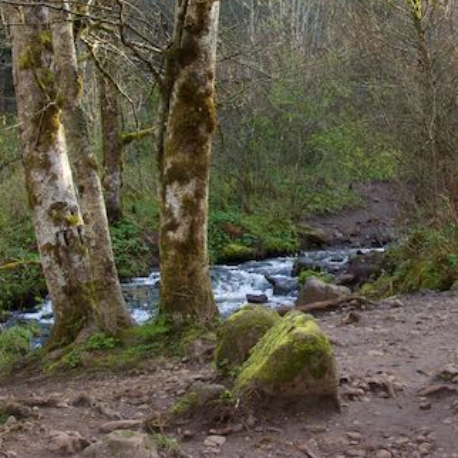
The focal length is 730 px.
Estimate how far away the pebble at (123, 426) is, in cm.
505.9
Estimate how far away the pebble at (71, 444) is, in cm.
432.6
